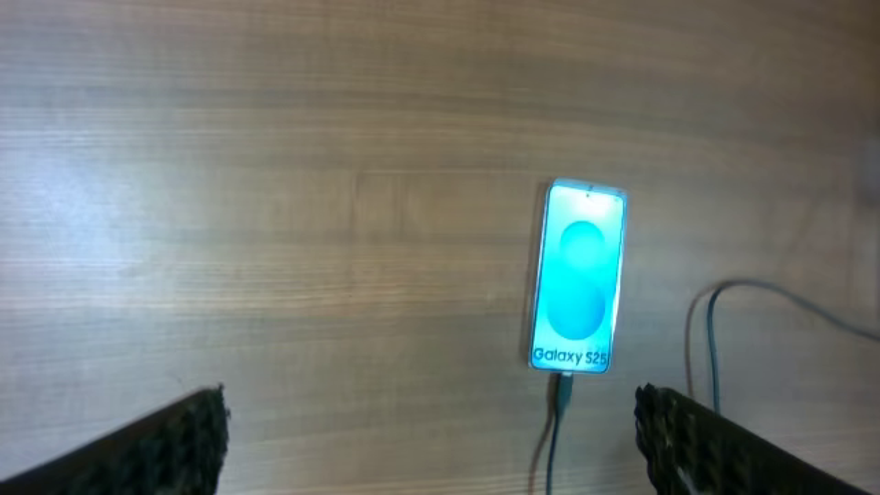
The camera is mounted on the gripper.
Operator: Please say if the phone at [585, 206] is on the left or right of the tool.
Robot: Right.
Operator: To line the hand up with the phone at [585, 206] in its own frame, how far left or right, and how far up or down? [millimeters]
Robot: Move the gripper 115 mm to the right and 54 mm down.
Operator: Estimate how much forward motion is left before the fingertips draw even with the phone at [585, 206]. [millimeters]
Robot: Roughly 262 mm ahead of the tips.
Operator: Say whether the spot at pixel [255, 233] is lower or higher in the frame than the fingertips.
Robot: The spot at pixel [255, 233] is higher in the frame.
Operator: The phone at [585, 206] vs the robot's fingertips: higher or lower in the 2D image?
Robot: In the 2D image, the phone at [585, 206] appears higher than the robot's fingertips.
